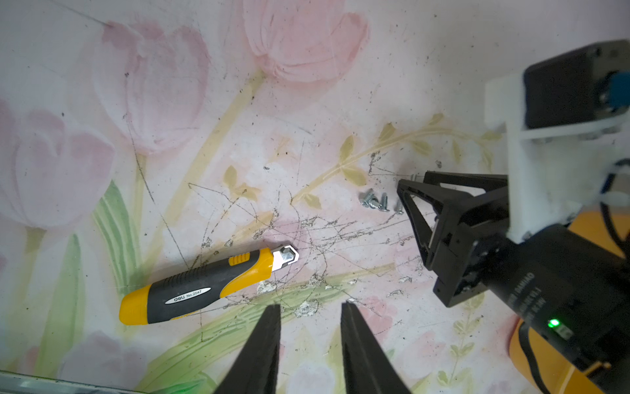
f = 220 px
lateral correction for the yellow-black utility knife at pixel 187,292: Left.
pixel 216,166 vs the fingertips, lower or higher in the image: Higher.
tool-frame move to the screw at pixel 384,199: Right 78 mm; down 24 mm; forward 146 mm.
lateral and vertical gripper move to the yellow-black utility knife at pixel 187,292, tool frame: Left 109 mm; down 73 mm.
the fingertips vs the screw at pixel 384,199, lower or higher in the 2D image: Lower.
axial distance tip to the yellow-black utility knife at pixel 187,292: 75 mm.
